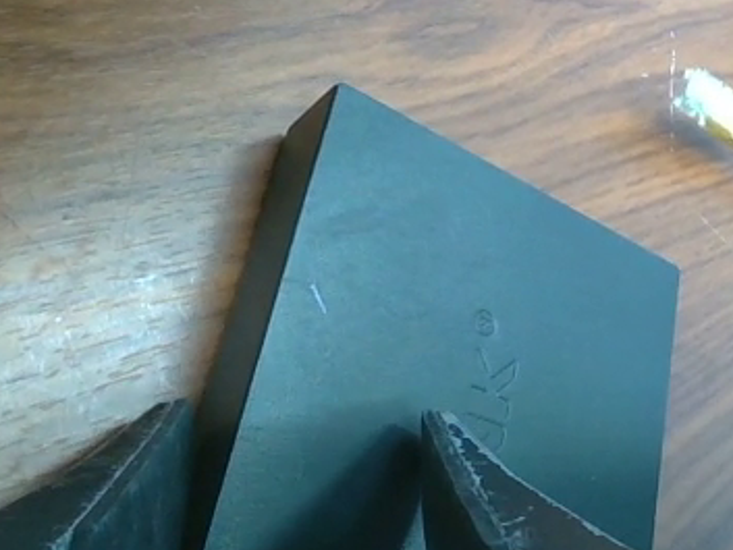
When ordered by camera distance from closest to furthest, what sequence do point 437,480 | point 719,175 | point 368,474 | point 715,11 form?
point 437,480 < point 368,474 < point 719,175 < point 715,11

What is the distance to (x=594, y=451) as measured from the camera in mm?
174

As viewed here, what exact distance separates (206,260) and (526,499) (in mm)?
91

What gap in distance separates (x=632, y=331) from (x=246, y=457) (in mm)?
99

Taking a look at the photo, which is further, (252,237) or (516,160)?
(516,160)

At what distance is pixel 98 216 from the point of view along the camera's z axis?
157 millimetres

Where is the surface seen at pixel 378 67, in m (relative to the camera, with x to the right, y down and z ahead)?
(0.003, -0.052, 0.203)

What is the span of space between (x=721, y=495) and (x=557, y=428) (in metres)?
0.093

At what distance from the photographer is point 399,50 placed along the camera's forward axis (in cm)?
20.7

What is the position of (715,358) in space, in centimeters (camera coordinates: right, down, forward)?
(10.5, 2.5, 24.4)

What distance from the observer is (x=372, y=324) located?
15.3 cm

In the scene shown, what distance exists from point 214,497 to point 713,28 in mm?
243

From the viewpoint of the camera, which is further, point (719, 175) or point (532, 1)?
point (719, 175)

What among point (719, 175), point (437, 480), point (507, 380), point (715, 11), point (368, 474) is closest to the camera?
point (437, 480)

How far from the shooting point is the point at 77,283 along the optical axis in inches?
5.99

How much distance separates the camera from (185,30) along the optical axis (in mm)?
177

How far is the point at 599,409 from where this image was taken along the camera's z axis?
0.177 metres

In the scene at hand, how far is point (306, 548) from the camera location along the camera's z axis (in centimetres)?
13.5

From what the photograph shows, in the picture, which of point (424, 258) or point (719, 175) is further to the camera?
point (719, 175)

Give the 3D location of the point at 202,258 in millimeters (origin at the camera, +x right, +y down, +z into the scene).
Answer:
(-34, -3, 167)

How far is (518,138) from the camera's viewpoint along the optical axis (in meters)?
0.221

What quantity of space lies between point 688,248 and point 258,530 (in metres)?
0.172
